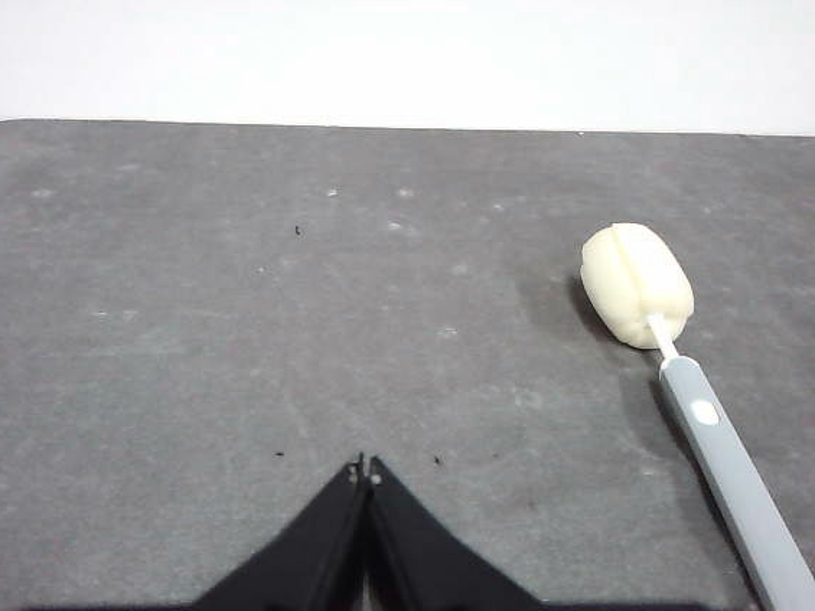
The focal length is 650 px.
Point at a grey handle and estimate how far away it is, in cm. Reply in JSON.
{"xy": [778, 568], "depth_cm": 24.4}
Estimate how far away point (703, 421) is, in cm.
30.4
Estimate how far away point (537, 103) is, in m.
0.704
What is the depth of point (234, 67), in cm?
67.0
